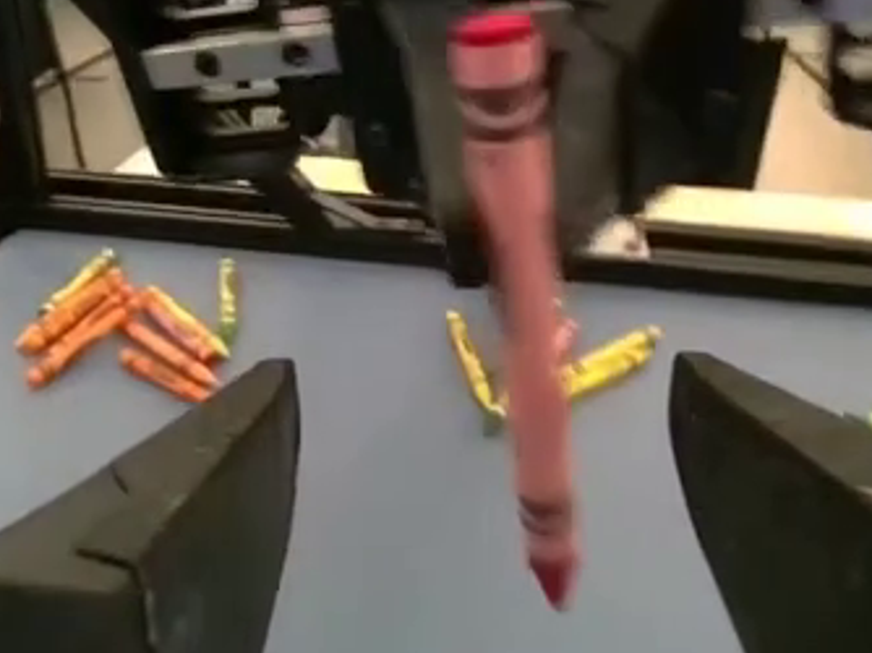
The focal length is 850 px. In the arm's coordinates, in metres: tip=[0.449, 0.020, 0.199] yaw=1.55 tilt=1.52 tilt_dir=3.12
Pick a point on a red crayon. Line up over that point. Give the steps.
Red crayon: at (515, 293)
Going straight down, the gripper lands at: (484, 405)
Offset right in the image ≈ 0.003 m
Offset up in the image ≈ 0.000 m
Image right, in the arm's axes = (cos(yaw), sin(yaw)) = (cos(1.55), sin(1.55)) = (0.021, 1.000)
Image up, in the arm's axes = (-sin(yaw), cos(yaw)) = (-1.000, 0.021)
Move = offset right · image right + offset up · image up = 0.003 · (0.021, 1.000) + 0.000 · (-1.000, 0.021) = (0.000, 0.003) m
Goal = tip + move = (0.449, 0.020) + (0.000, 0.003) = (0.449, 0.023) m
Distance to move = √(0.000² + 0.003²) = 0.003 m
Lined up before moving (within 0.02 m)? 0.003 < 0.02, so yes
